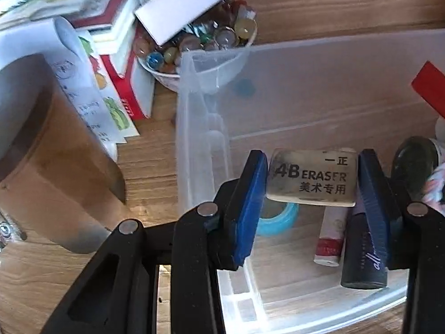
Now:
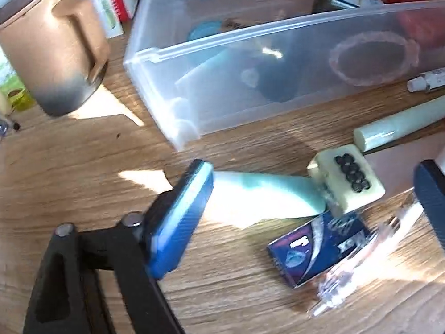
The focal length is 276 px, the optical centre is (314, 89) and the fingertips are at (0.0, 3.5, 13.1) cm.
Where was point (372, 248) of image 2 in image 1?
out of view
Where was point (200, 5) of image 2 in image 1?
[237, 107]
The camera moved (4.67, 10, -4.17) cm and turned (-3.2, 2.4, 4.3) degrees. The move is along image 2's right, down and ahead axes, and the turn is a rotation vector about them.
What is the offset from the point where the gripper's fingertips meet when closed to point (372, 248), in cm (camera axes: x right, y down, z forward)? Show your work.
Same point in image 1: out of view, so can't triangulate
Depth by eye ≈ 11.5 cm
Right of the camera ≈ 2.8 cm
Down from the camera ≈ 7.7 cm
From the fingertips = (right, down, depth) - fingertips = (2.8, 7.7, 11.5) - (0.0, 3.5, 13.1) = (2.8, 4.2, -1.6) cm
Between the fingers? no
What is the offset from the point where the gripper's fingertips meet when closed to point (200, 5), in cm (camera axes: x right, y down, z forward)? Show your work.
Same point in image 1: (237, 107)
Lens distortion: too large to triangulate
Depth by eye ≈ 25.4 cm
Right of the camera ≈ -11.6 cm
Down from the camera ≈ -8.6 cm
From the fingertips = (right, down, depth) - fingertips = (-11.6, -8.6, 25.4) - (0.0, 3.5, 13.1) = (-11.6, -12.1, 12.3) cm
Between the fingers? no
